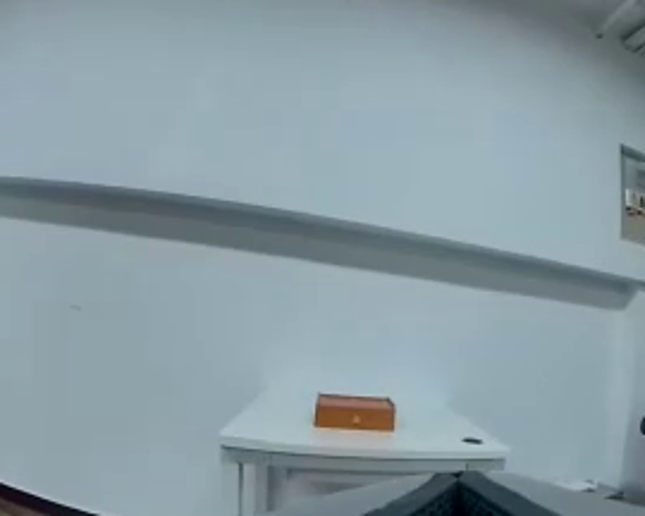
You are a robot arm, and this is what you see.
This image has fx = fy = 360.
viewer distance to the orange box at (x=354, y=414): 109 centimetres
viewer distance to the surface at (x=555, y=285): 157 centimetres
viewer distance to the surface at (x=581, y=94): 160 centimetres
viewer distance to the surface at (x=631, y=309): 146 centimetres
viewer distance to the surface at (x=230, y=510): 91 centimetres
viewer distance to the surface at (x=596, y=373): 146 centimetres
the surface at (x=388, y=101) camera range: 161 centimetres
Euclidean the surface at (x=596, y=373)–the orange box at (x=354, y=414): 139 centimetres
